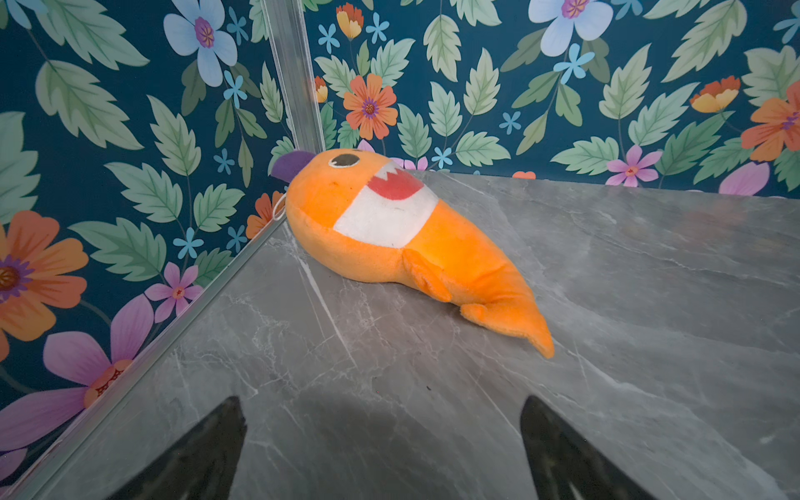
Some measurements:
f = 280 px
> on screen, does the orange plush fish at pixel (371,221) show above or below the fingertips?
above
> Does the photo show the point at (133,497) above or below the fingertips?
below
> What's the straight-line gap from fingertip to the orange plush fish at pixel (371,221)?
approximately 0.126 metres
